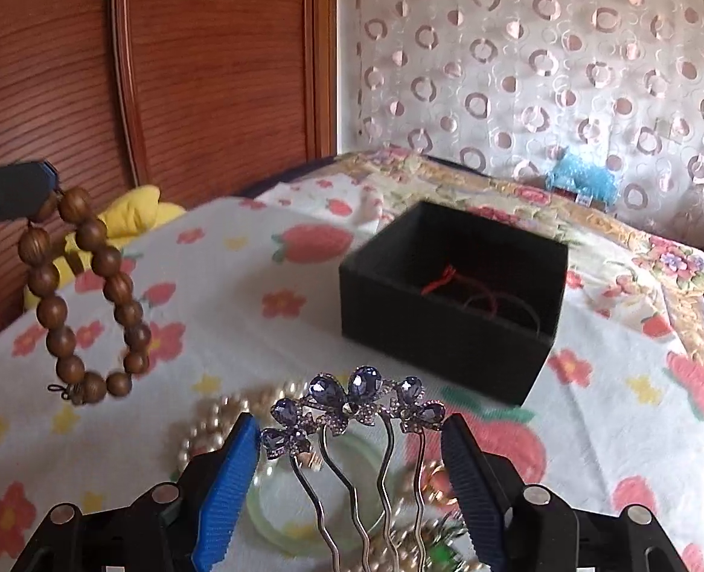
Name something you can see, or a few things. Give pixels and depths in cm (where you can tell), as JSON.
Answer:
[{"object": "hair comb", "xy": [349, 408], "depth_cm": 11.7}, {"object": "bead bracelet", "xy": [83, 296]}, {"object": "box", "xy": [448, 308], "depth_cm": 19.0}]

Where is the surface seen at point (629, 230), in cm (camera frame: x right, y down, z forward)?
(96.6, -22.6, 103.0)

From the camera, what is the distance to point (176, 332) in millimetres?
256

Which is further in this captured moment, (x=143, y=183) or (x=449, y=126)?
(x=449, y=126)

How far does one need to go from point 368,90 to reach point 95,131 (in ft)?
5.802

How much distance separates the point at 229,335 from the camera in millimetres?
254

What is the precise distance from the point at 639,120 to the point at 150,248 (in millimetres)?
2094

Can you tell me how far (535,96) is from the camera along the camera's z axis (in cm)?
159.5

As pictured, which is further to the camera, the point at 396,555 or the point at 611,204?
the point at 611,204

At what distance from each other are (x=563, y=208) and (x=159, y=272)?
4.129 ft

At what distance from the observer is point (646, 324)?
1.880 feet

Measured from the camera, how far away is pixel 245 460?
0.096 meters

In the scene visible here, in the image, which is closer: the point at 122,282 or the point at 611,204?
the point at 122,282

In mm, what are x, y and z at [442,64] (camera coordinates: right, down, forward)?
(496, -1244, 1766)

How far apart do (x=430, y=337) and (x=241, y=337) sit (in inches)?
5.16

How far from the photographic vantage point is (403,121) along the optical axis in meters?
2.075

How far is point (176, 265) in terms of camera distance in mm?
335

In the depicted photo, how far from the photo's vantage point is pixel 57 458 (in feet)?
0.522
